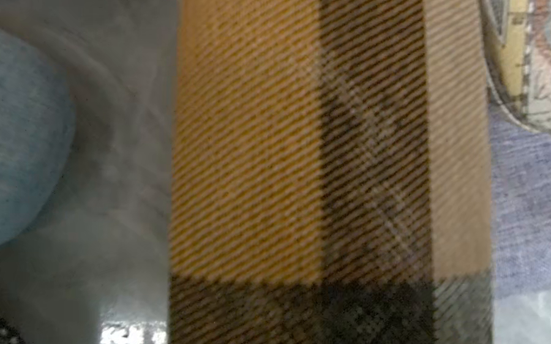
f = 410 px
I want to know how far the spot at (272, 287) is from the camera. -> 67 millimetres
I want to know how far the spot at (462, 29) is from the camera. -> 68 millimetres
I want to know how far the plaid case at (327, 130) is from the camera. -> 65 millimetres
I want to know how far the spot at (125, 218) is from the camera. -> 144 millimetres
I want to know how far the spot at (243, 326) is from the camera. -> 68 millimetres
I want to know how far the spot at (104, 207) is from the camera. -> 144 millimetres
